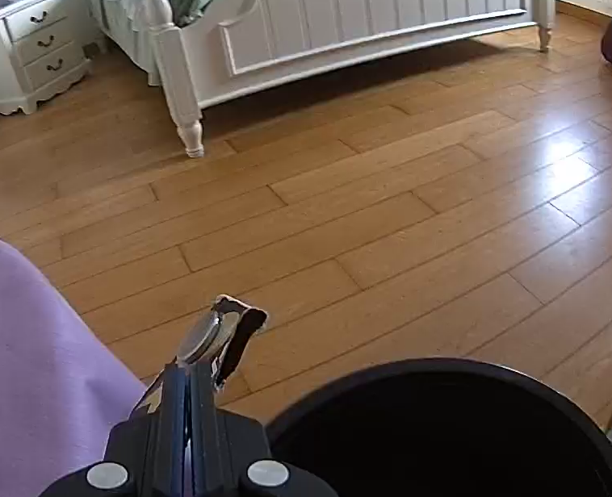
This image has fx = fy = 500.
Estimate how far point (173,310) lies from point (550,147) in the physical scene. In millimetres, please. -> About 1235 millimetres.
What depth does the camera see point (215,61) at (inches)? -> About 58.0 inches.
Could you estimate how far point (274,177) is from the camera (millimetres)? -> About 1417 millimetres.
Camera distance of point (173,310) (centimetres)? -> About 102.8 centimetres.
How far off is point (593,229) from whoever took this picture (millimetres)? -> About 1112 millimetres.
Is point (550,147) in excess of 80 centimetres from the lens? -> Yes.
